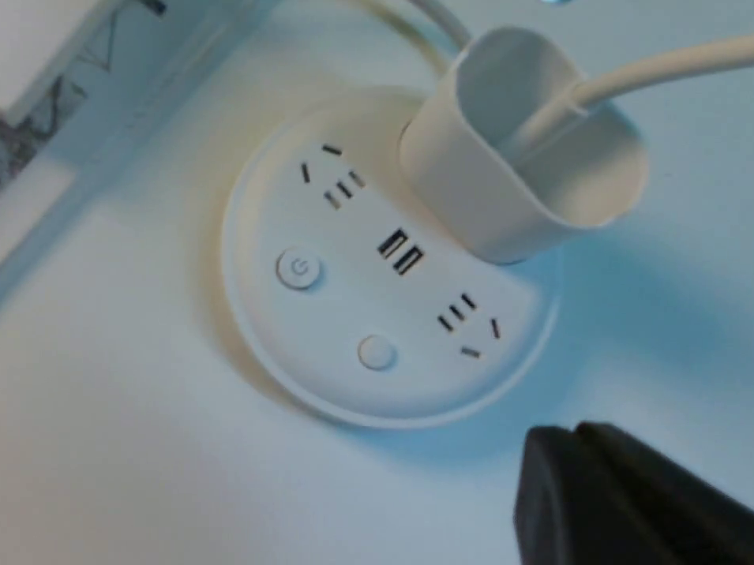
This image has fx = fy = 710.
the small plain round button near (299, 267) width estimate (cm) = 1.6
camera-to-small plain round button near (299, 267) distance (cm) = 25.6
